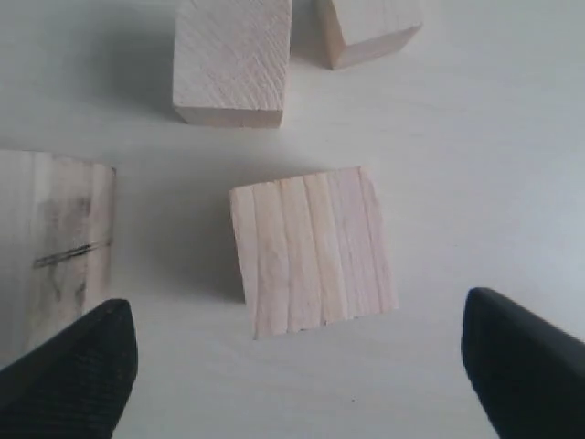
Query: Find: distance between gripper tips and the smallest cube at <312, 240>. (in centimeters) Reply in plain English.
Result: The smallest cube at <312, 240> is located 6.2 centimetres from the end effector's fingertips.
